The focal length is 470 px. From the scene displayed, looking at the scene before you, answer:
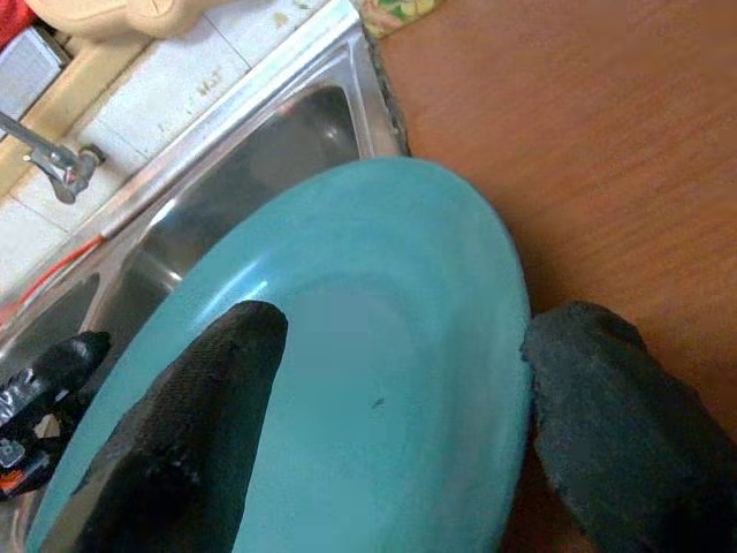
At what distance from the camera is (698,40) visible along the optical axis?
0.176 metres

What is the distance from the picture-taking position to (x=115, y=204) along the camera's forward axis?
0.610m

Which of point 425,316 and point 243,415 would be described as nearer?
point 243,415

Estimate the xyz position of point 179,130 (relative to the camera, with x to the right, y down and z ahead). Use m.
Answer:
(-0.230, -0.174, 0.562)

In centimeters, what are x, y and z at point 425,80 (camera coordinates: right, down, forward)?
(3.9, -12.9, 30.8)

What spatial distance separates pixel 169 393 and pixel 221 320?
0.023m

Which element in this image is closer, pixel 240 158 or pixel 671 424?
pixel 671 424

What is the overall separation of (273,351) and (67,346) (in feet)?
0.604

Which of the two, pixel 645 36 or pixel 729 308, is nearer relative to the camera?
pixel 729 308

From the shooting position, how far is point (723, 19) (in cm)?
17.3

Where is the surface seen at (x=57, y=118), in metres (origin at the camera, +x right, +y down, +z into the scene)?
(-0.374, -0.188, 0.554)

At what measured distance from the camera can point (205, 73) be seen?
51.8cm

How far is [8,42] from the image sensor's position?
52.2cm

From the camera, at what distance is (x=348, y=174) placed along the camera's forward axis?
0.219 m

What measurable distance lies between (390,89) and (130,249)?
361 millimetres

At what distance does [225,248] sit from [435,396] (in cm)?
17.1

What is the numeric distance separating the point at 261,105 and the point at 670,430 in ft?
1.656

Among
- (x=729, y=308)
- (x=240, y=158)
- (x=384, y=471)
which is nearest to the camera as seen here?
(x=729, y=308)

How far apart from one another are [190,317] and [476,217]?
189mm

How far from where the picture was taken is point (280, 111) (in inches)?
18.04

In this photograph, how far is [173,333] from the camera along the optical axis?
265 millimetres

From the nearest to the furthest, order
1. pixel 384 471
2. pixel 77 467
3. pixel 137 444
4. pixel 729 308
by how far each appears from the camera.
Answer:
pixel 137 444 → pixel 729 308 → pixel 384 471 → pixel 77 467

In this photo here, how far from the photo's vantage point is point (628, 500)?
2.54 inches
